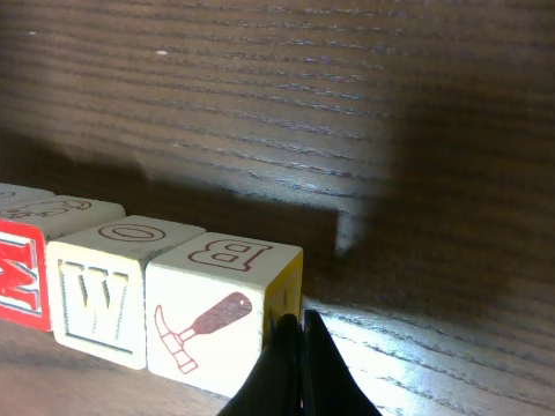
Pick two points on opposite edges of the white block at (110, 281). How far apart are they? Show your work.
Real span ≈ 3.9 cm
Endpoints: (87, 353), (133, 216)
Apparent span = √((133 − 87)² + (353 − 216)²) = 145 px
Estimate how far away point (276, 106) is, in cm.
9.9
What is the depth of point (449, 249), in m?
0.093
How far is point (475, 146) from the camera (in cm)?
8.6
